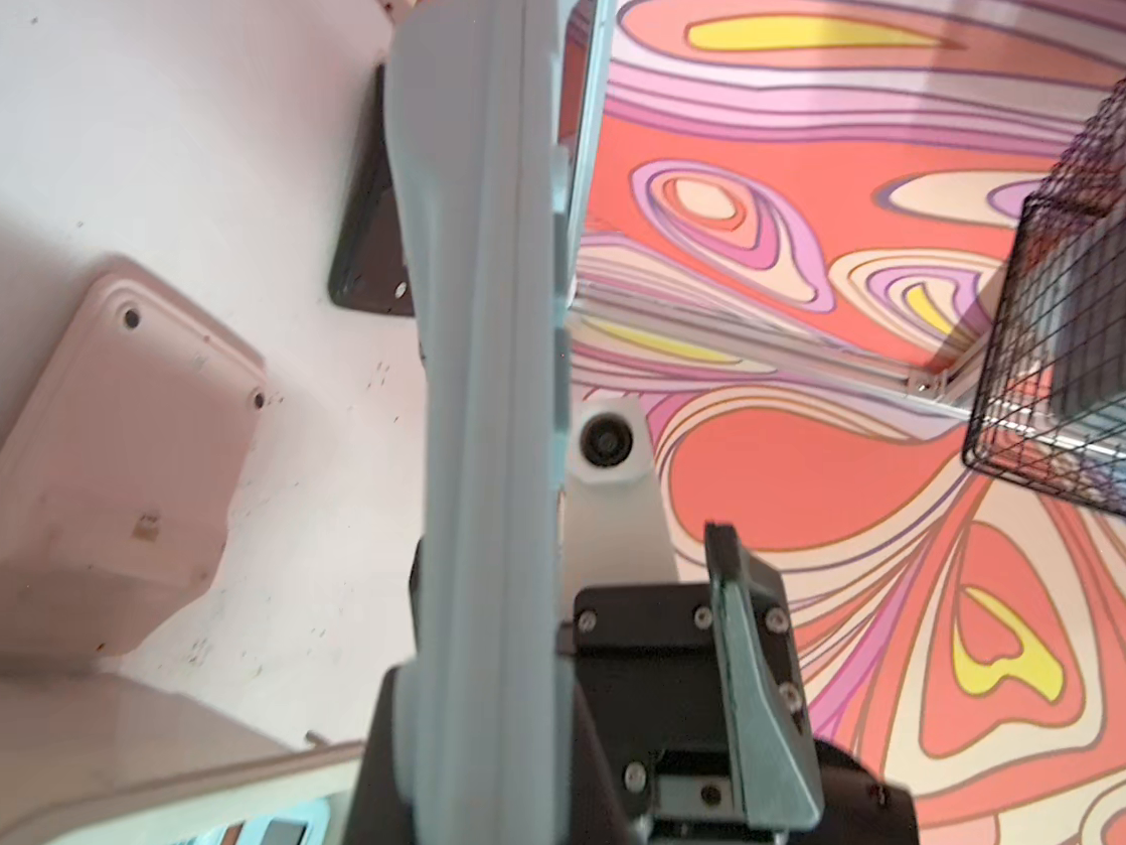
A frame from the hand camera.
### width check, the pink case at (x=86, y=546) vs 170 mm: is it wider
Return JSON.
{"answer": false}

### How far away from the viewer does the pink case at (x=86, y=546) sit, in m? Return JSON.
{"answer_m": 0.267}

